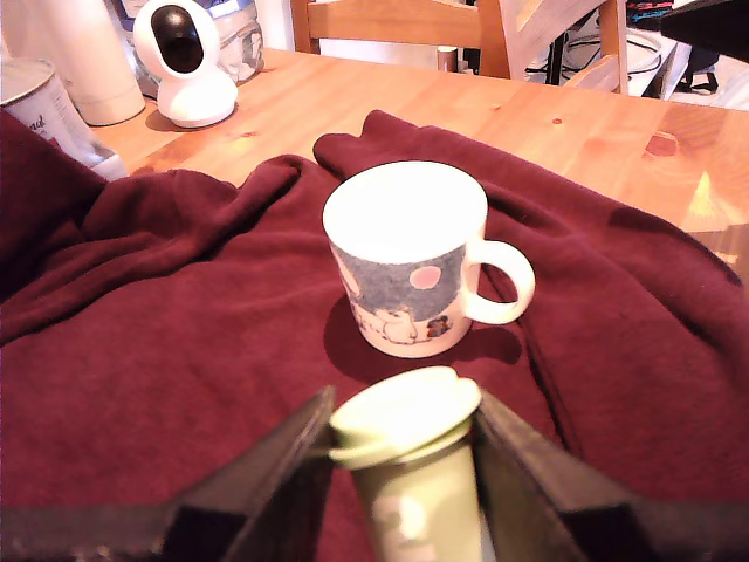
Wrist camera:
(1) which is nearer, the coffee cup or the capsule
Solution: the capsule
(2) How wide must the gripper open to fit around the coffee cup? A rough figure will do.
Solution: 0.08 m
